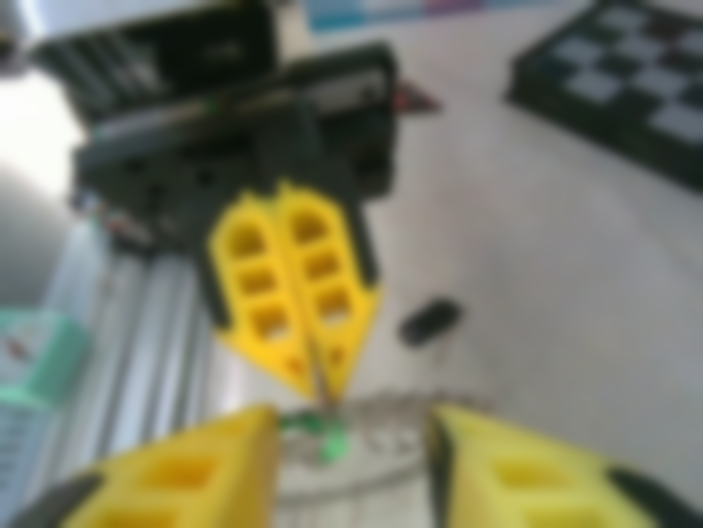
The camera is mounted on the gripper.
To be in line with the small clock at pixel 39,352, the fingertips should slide 21.8cm to the left.
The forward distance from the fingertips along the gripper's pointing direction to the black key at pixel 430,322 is 19.5cm.
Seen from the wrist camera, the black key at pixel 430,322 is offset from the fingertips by 5.9cm to the right.
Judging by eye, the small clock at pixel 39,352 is 30.0cm from the camera.
